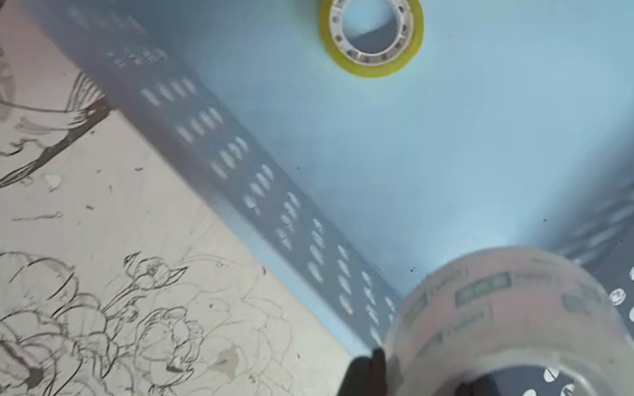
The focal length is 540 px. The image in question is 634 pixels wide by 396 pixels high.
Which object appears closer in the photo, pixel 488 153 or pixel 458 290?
pixel 458 290

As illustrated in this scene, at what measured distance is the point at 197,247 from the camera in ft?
0.849

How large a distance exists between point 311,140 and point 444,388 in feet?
0.561

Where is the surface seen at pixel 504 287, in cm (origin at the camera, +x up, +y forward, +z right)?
(-1.4, 8.9, 3.1)

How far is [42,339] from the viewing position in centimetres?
26.6

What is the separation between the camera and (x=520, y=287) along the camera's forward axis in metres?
0.087

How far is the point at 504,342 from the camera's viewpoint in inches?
3.31

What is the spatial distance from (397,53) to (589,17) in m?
0.102

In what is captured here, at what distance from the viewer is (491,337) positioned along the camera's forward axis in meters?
0.084

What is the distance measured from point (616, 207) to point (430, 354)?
21.7 cm

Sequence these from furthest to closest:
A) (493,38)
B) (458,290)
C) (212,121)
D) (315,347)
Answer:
1. (315,347)
2. (493,38)
3. (212,121)
4. (458,290)

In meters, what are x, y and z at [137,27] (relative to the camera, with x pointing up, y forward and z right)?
(0.067, 0.231, -0.072)

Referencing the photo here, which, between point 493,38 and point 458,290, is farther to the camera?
point 493,38

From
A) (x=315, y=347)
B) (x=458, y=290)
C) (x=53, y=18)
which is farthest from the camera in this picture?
(x=315, y=347)

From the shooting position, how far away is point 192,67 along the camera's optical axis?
24.3 cm

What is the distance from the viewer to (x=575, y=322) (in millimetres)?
83

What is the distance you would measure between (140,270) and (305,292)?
4.33 inches

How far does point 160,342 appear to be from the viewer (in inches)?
10.51

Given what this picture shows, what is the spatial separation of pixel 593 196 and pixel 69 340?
0.803ft

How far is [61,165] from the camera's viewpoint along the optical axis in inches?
9.91

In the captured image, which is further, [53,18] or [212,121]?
[212,121]

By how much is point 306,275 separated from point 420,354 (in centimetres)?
9.4

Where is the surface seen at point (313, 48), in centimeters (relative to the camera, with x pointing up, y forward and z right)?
(6.4, 24.1, -0.1)
